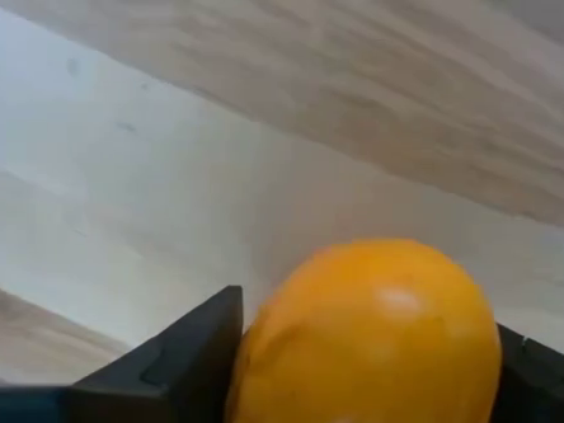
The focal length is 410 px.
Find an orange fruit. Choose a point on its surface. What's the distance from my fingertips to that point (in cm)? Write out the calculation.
Where the fingertips would meet: pixel (331, 304), depth ≈ 11.0 cm
Orange fruit: pixel (369, 363), depth ≈ 6.4 cm
Ahead = object depth - fingertip depth = 6.4 - 11.0 = -4.6 cm
Right of the fingertips ≈ 0.2 cm
Down from the fingertips ≈ 0.2 cm
Straight-line distance = √(ahead² + right² + down²) = √((-4.6)² + 0.2² + 0.2²) = 4.6 cm
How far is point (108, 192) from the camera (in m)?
0.115
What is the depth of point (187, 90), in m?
0.100
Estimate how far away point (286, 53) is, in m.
0.094
